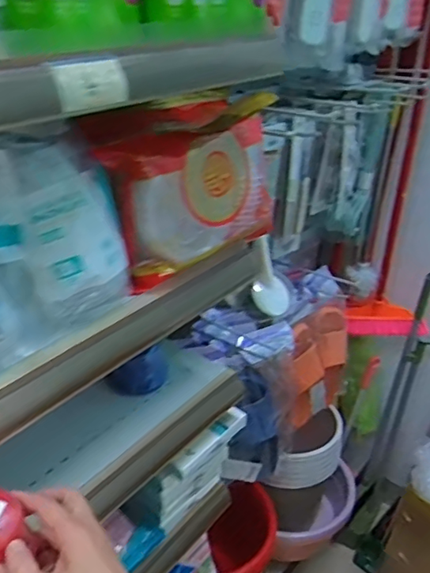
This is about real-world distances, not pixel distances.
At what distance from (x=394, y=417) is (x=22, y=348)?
1582 mm

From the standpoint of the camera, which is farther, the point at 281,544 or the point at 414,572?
the point at 281,544

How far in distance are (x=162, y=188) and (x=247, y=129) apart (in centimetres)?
13.6

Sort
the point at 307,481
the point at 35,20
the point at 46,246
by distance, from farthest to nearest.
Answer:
the point at 307,481
the point at 46,246
the point at 35,20

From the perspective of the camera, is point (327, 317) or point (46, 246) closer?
point (46, 246)

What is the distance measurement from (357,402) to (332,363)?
0.572 metres

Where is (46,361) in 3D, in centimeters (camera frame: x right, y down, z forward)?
(-15.4, 6.9, 50.1)

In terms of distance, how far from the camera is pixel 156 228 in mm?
566

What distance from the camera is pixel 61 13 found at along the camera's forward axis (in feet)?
1.297

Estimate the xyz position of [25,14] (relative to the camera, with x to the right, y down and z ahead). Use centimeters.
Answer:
(-13.0, -18.6, 38.3)

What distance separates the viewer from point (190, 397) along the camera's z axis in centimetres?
76.8

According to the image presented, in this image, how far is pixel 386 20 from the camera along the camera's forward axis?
105.1 centimetres

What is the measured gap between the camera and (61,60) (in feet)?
1.219

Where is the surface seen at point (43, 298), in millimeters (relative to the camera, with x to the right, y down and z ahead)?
(-149, 10, 476)

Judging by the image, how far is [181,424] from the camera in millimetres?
751

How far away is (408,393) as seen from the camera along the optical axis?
67.60 inches

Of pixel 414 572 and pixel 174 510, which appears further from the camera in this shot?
pixel 414 572

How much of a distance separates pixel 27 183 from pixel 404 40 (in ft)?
3.406

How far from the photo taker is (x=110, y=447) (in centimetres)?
68.1

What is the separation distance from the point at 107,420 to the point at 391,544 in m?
0.795

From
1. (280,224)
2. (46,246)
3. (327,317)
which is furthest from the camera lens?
(327,317)

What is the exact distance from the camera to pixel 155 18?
1.559 feet

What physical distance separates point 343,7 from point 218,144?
365 millimetres
